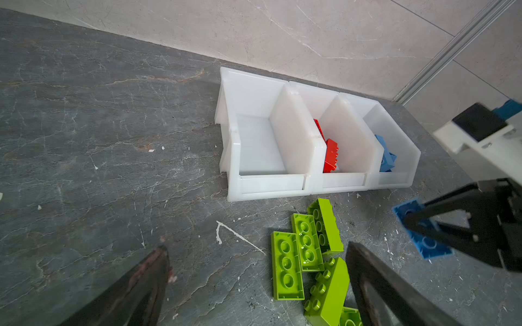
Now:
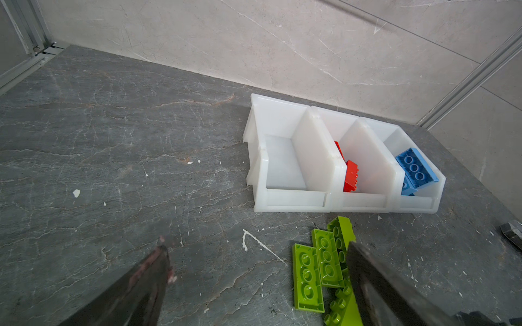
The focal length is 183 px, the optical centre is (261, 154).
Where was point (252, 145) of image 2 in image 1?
[224, 127]
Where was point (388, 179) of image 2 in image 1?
[368, 156]
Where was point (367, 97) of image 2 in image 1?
[347, 72]
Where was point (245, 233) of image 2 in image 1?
[219, 225]
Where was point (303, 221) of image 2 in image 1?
[283, 206]
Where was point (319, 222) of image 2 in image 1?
[298, 205]
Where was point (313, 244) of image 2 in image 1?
[293, 230]
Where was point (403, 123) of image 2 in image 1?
[380, 98]
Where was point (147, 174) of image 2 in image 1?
[96, 167]
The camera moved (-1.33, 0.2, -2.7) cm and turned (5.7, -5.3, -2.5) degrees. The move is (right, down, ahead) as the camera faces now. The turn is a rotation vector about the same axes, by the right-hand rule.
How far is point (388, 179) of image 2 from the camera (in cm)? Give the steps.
Same point in image 1: (368, 156)
Lens distortion: small
Corrected for the turn = (368, 156) rotated by (-5.7, 5.3, 2.5) degrees = (392, 180)
Disparity in x = 392 - 388 = 4 px, too small to triangulate
Depth by eye ~ 30.9 cm
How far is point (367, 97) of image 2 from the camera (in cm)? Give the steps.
Same point in image 1: (347, 72)
Lens distortion: small
Corrected for the turn = (347, 72) rotated by (-5.7, 5.3, 2.5) degrees = (368, 94)
Disparity in y = 94 - 97 = -3 px, too small to triangulate
Depth by eye ~ 62.3 cm
